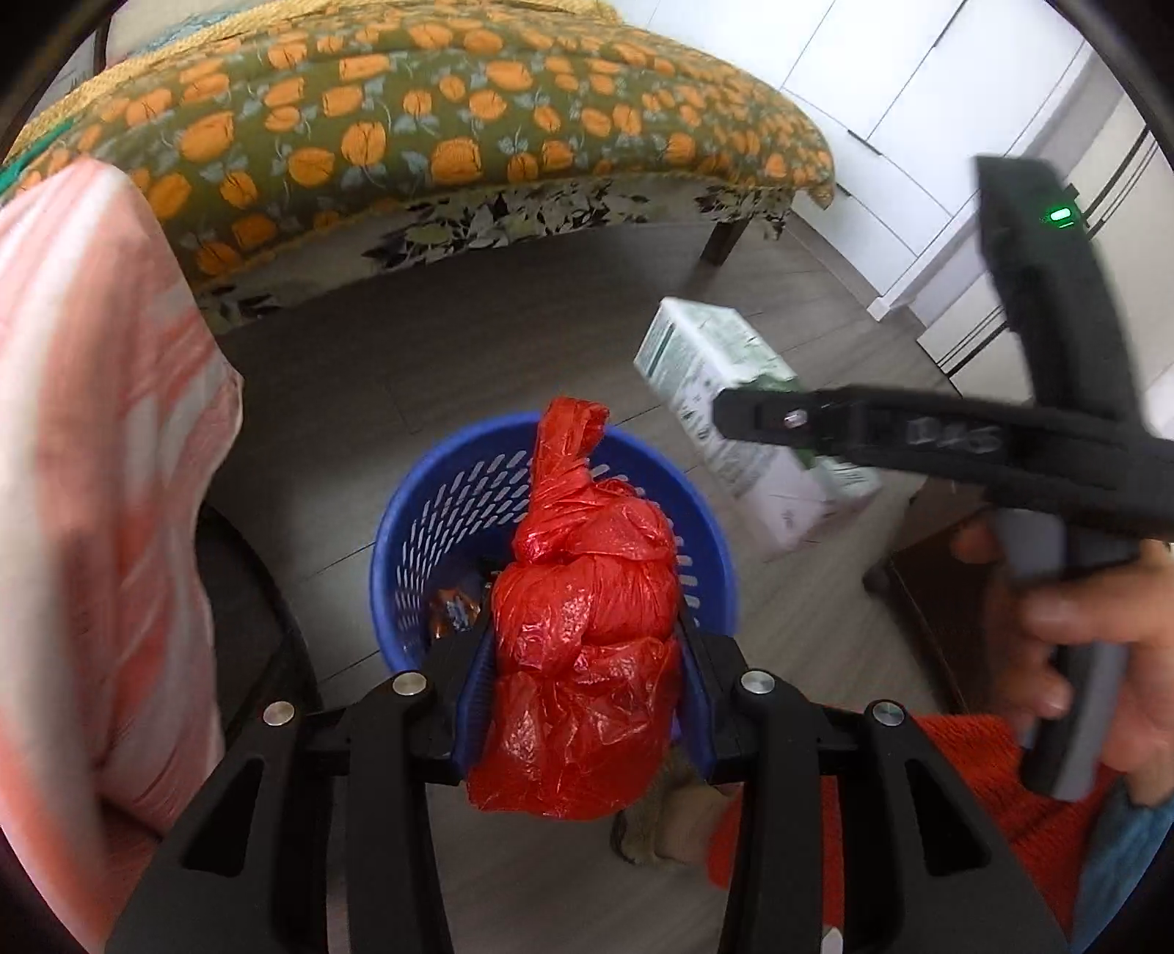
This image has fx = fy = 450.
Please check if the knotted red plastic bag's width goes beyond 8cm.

No.

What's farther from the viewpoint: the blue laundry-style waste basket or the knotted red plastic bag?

The blue laundry-style waste basket, I'd say.

